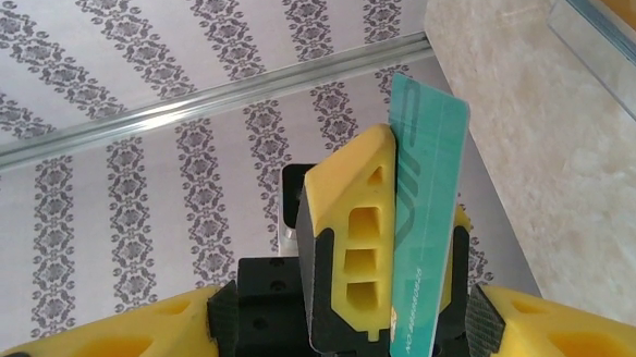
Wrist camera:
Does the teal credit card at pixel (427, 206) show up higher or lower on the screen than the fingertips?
higher

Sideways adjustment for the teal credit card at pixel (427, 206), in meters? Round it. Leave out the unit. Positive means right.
0.02

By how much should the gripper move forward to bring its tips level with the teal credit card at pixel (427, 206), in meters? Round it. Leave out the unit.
0.02

